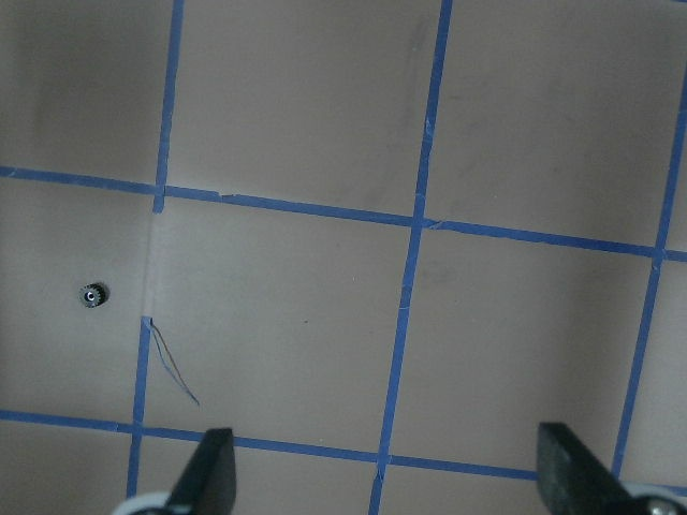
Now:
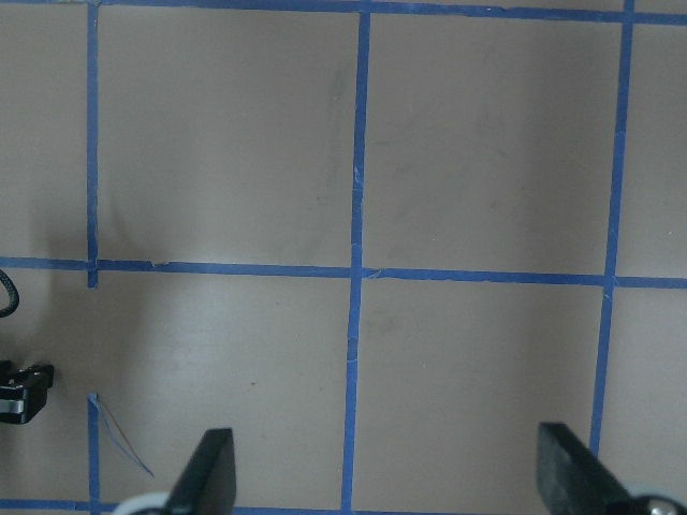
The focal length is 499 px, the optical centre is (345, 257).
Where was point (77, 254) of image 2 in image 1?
[146, 178]
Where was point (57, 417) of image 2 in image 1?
[109, 338]
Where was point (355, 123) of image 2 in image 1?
[432, 76]
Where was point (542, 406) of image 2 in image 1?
[582, 369]
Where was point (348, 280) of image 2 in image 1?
[408, 229]
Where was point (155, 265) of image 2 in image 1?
[222, 196]
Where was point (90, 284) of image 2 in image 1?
[156, 209]
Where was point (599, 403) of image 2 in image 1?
[636, 372]
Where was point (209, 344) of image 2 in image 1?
[267, 279]
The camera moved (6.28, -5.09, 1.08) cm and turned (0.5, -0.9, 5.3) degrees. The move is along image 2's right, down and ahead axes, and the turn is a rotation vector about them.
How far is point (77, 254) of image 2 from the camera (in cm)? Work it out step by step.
Same point in image 1: (146, 178)
Lens distortion: small
Without the rotation = (146, 178) rotated by (-0.5, 0.9, -5.3) degrees = (149, 201)
Parallax in x = 149 − 77 = 72 px
Pixels from centre = 149 − 345 = -196 px
Depth = (focal length × move right − pixels from centre × move ahead) / parallax = (499 × 6.28 − (-196) × 1.08) / 72 = (3133.72 − (-211.68)) / 72 = 3345.4 / 72 = 46.5 cm
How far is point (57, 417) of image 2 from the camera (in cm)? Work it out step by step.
Same point in image 1: (109, 338)
Lens distortion: small
Without the rotation = (109, 338) rotated by (-0.5, 0.9, -5.3) degrees = (127, 363)
Parallax in x = 127 − 57 = 70 px
Pixels from centre = 127 − 345 = -218 px
Depth = (focal length × move right − pixels from centre × move ahead) / parallax = (499 × 6.28 − (-218) × 1.08) / 70 = (3133.72 − (-235.44)) / 70 = 3369.16 / 70 = 48.1 cm
